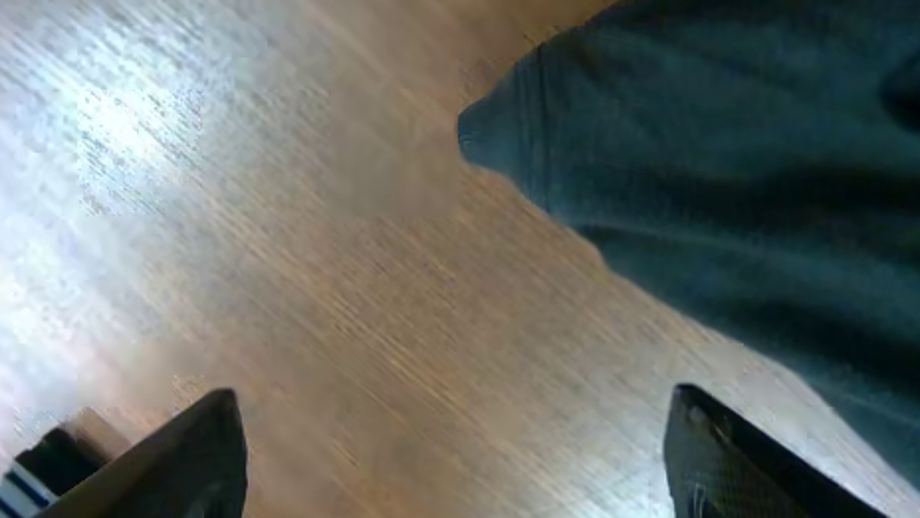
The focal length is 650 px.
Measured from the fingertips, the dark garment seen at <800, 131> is 0.109 metres away.
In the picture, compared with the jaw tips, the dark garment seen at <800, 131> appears higher.
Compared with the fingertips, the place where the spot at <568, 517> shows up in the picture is lower.
